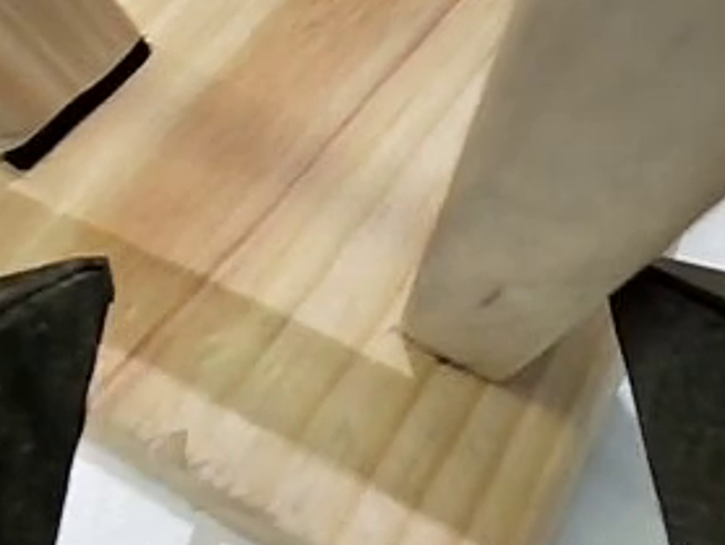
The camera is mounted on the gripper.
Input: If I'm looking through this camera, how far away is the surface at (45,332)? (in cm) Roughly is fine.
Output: 8 cm
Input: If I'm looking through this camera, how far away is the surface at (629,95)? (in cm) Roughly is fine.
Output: 6 cm
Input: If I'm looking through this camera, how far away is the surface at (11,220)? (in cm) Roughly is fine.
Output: 16 cm
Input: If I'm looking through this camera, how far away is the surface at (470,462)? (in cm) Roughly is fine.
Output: 12 cm
